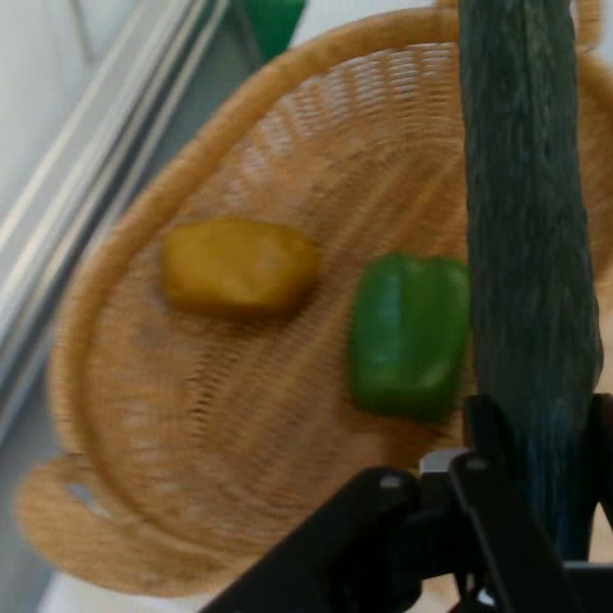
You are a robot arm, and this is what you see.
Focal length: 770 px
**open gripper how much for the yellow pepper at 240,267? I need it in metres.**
Best guess: 0.057 m.

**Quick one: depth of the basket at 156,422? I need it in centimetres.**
The basket at 156,422 sits about 43.6 cm away.

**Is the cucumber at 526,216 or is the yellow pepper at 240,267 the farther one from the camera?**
The yellow pepper is further away.

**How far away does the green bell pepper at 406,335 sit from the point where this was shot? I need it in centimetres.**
About 38.2 cm from the camera.

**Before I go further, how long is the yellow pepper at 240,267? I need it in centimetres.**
Looks like 8.7 cm.

